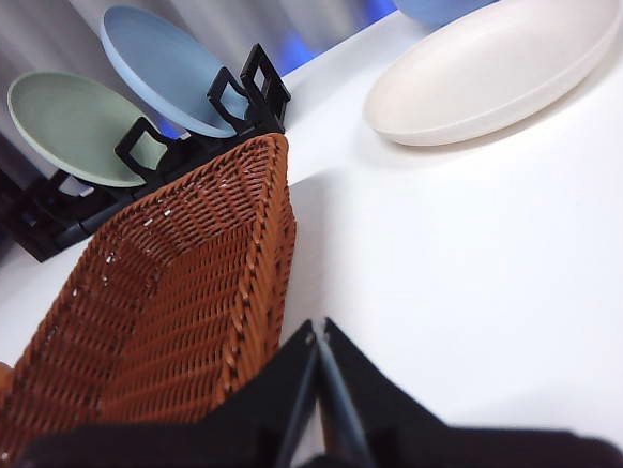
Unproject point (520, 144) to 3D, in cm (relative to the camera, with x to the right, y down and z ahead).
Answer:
(13.9, -6.0, 32.1)

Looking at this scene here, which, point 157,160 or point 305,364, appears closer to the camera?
point 305,364

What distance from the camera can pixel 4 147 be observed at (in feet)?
2.83

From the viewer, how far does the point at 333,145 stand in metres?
0.48

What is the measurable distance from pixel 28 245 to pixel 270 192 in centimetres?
52.3

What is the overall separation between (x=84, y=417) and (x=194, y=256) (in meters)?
0.15

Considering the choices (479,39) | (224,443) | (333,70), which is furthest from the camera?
(333,70)

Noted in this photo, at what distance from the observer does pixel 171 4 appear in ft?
2.37

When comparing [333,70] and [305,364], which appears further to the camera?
[333,70]

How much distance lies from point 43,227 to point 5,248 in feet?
0.85

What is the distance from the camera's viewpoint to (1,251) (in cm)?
88.3

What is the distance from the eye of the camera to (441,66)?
459mm

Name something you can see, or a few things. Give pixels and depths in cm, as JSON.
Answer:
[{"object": "white plate", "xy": [498, 63], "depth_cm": 41.2}]

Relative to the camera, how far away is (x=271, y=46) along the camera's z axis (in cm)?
74.5

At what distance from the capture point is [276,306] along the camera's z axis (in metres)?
0.29

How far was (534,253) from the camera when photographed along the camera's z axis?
248mm

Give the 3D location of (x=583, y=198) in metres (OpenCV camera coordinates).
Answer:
(0.146, -0.019, 0.258)

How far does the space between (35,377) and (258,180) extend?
8.28 inches
